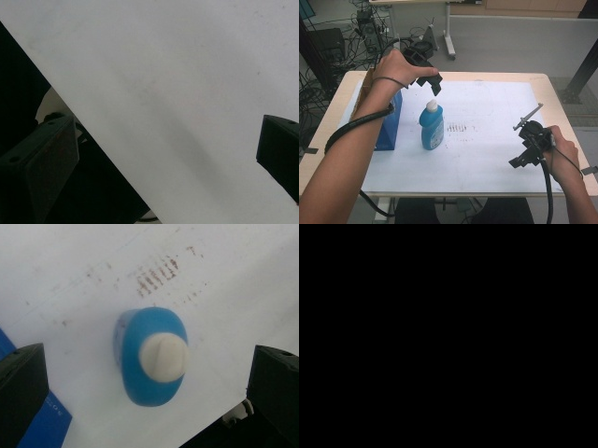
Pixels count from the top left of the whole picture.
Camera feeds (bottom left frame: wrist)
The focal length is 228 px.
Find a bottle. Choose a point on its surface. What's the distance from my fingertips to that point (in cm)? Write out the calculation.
Where the fingertips would meet: pixel (143, 353), depth: about 11.4 cm
Bottle: pixel (152, 355), depth: about 14.4 cm
Ahead = object depth - fingertip depth = 14.4 - 11.4 = 3.0 cm
Right of the fingertips: about 0.8 cm
Down from the fingertips: about 0.3 cm
Distance = sqrt(ahead^2 + right^2 + down^2) = sqrt(3.0^2 + 0.8^2 + 0.3^2) = 3.1 cm
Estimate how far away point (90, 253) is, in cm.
32.0
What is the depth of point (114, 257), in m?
0.32
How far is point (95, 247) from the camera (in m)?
0.32
